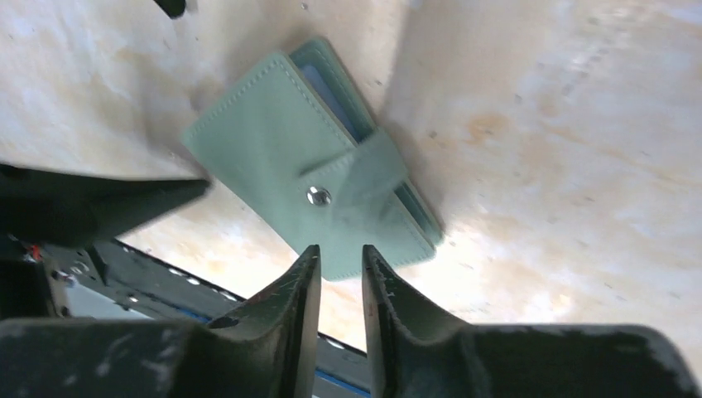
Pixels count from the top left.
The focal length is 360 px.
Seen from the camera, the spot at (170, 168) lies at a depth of 206 mm.
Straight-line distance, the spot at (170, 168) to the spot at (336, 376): 228 mm.
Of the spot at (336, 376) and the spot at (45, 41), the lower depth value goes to the spot at (45, 41).
